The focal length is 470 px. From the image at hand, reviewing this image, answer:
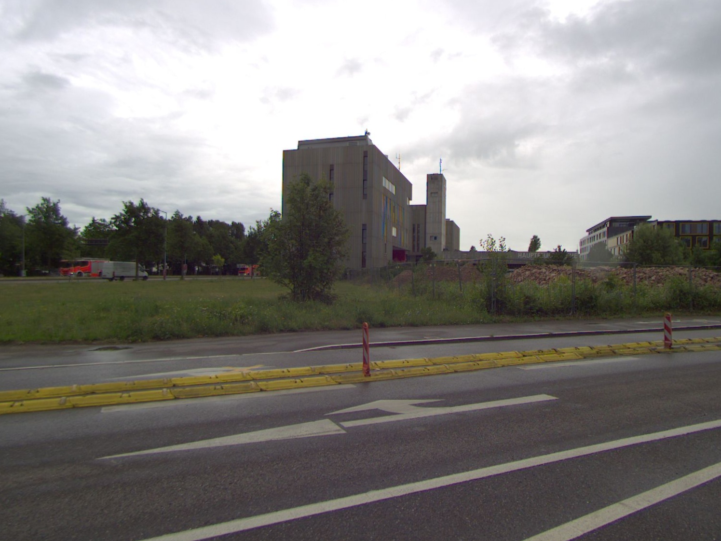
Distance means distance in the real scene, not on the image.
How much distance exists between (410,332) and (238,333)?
4.06m

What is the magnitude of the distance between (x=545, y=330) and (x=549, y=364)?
16.0 feet

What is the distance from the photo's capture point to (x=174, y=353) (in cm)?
872

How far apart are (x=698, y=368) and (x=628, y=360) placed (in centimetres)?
103

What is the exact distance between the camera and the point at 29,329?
10.1 meters

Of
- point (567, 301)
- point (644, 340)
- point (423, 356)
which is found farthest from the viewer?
point (567, 301)

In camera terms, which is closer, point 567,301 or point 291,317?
point 291,317

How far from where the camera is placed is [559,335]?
12.2 metres

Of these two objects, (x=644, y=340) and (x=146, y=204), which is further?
(x=146, y=204)

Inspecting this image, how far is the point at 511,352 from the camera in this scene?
8.93 metres

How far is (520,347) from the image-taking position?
9975 mm

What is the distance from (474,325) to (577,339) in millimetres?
2776

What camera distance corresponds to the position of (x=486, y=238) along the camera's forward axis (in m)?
16.2

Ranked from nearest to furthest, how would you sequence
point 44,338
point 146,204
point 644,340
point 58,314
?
point 44,338
point 644,340
point 58,314
point 146,204

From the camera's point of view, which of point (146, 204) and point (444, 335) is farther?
point (146, 204)

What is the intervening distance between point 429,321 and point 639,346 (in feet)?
17.9

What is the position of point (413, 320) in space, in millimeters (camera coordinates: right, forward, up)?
(1496, 13372, -1357)

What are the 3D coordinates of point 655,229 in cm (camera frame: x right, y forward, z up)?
(3957, 6339, 528)

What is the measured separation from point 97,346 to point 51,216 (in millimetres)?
83920

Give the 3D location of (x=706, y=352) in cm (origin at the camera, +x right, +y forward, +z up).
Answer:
(700, 955, -159)

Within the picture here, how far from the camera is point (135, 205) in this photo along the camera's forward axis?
63498 mm

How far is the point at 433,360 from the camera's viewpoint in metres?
8.06

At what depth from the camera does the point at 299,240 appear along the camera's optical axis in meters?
19.3
